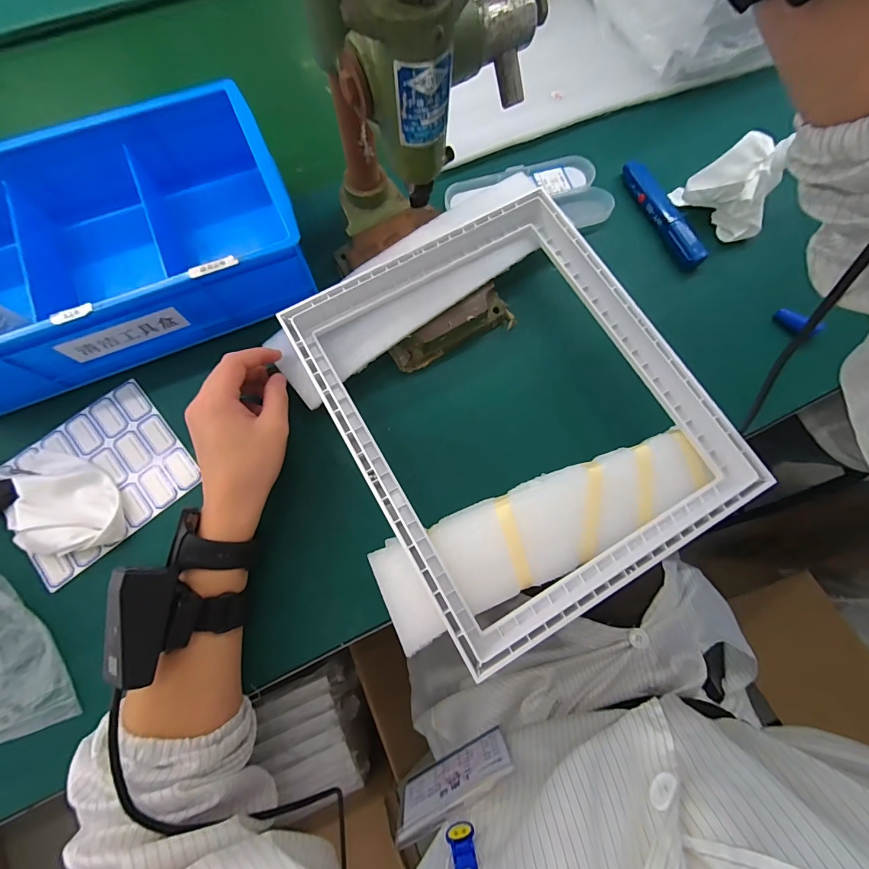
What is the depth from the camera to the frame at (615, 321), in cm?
33.2
